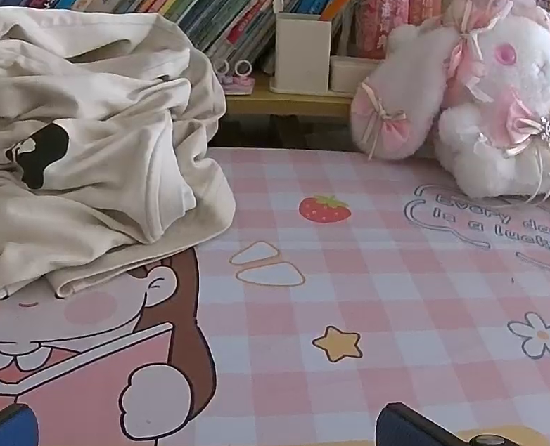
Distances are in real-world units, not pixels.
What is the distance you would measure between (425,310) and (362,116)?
22.2 centimetres

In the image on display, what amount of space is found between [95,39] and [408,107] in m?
0.264

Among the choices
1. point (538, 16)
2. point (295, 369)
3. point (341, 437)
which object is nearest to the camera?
point (341, 437)

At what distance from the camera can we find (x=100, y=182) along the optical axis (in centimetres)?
31.0

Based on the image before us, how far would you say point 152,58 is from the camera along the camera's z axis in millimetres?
380

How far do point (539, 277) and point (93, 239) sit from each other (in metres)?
0.291

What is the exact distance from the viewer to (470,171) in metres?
0.394

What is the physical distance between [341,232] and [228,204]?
0.078 m

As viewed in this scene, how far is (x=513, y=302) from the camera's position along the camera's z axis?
11.89 inches

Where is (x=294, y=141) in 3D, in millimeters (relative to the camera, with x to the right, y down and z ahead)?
(19, -79, 505)

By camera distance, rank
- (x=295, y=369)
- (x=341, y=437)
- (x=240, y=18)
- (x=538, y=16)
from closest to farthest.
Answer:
(x=341, y=437), (x=295, y=369), (x=538, y=16), (x=240, y=18)

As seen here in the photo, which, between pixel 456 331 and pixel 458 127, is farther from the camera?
pixel 458 127

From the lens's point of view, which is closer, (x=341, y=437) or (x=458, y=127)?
(x=341, y=437)

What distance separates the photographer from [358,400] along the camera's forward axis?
23.0 cm

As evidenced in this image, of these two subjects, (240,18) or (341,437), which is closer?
(341,437)

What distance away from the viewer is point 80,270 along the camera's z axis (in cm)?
28.5

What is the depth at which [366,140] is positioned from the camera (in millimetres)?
463

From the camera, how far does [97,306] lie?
0.894 feet

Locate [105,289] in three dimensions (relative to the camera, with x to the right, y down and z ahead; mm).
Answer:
(-96, 37, 286)

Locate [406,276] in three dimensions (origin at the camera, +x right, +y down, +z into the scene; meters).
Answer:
(0.082, 0.031, 0.317)

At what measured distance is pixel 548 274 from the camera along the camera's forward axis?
1.091 feet

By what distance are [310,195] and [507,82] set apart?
0.187m

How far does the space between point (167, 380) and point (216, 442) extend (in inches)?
1.65
